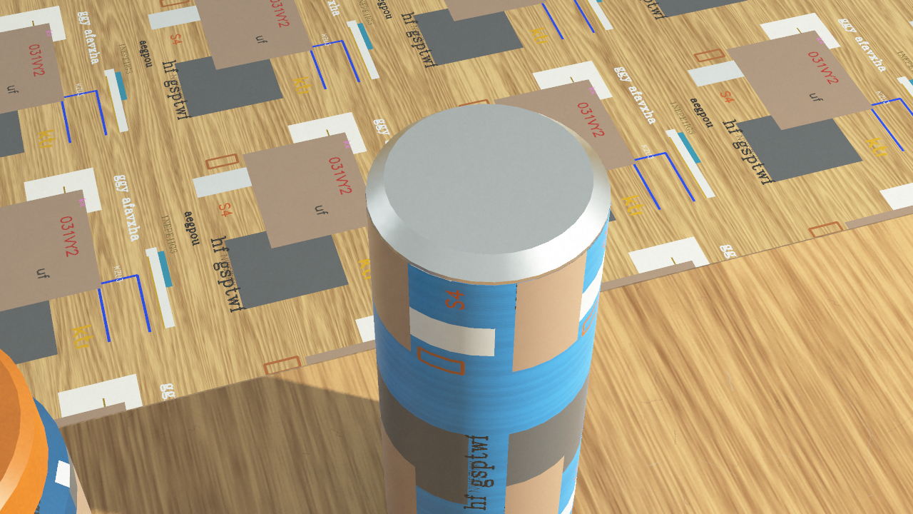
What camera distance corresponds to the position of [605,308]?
44.6 cm

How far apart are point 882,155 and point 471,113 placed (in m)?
1.250

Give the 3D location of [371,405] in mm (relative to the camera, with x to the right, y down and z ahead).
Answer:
(-26, 45, 421)

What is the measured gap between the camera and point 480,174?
298 mm

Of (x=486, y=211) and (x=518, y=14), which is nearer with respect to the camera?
(x=486, y=211)

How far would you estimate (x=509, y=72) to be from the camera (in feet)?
5.118

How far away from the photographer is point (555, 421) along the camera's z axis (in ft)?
1.086

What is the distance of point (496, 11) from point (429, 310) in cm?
136.9

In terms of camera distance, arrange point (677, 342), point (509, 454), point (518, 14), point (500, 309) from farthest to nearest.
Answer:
point (518, 14) → point (677, 342) → point (509, 454) → point (500, 309)

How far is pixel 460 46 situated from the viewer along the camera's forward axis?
1589 millimetres

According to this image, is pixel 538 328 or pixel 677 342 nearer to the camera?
pixel 538 328

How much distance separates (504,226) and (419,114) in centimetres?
123.7

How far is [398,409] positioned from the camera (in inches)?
13.15

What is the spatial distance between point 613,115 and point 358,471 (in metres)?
1.147

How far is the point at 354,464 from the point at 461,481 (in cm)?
7.3

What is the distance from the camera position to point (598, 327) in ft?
1.446

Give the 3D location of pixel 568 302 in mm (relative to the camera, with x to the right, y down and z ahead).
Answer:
(24, 10, 298)

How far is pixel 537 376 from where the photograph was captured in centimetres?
31.2

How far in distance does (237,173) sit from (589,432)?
1.083 m

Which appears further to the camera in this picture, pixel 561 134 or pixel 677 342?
pixel 677 342

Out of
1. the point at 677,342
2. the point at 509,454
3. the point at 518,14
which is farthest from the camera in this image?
the point at 518,14

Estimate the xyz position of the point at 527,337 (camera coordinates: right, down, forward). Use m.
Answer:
(0.015, 0.017, 0.299)

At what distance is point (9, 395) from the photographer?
0.248 metres
